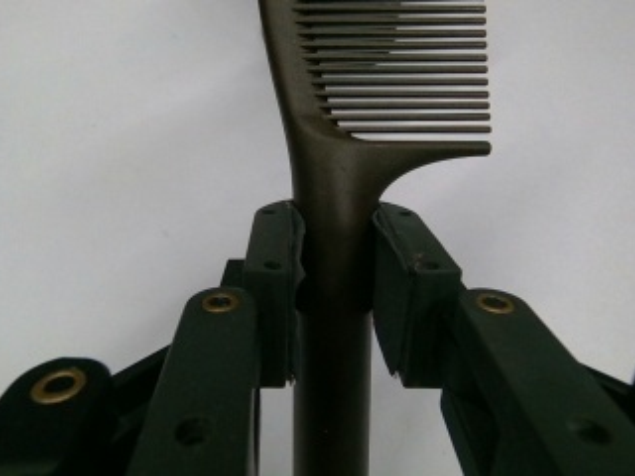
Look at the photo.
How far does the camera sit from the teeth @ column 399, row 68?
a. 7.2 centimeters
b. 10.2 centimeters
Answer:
b
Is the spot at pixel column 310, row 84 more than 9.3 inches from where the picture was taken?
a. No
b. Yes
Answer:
a
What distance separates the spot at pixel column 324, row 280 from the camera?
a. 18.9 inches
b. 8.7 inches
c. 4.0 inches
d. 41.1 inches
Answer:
c
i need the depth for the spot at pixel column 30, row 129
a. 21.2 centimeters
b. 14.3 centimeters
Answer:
a
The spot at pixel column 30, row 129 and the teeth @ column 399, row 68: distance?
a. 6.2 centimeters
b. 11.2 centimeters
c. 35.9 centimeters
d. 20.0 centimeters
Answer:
d
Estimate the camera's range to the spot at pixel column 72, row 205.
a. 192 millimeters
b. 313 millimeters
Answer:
a
